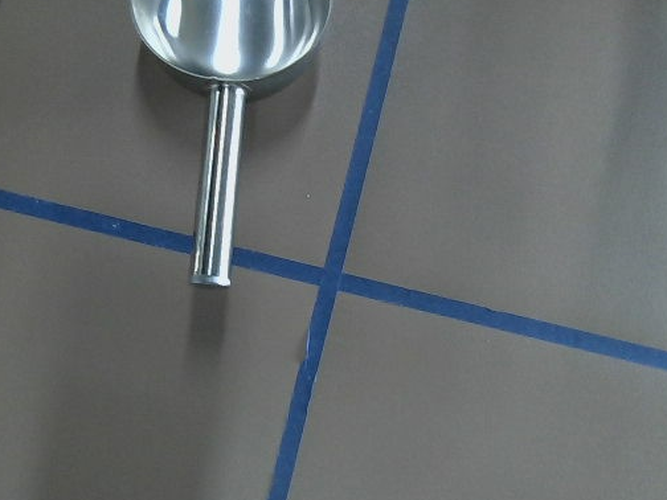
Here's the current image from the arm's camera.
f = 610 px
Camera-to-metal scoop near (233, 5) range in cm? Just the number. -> 30.9
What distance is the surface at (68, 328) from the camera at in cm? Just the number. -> 31.4
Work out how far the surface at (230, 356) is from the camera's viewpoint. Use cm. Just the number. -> 32.0
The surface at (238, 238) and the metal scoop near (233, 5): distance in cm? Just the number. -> 11.9
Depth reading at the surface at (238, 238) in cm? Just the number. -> 32.5
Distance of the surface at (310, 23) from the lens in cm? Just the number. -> 30.7
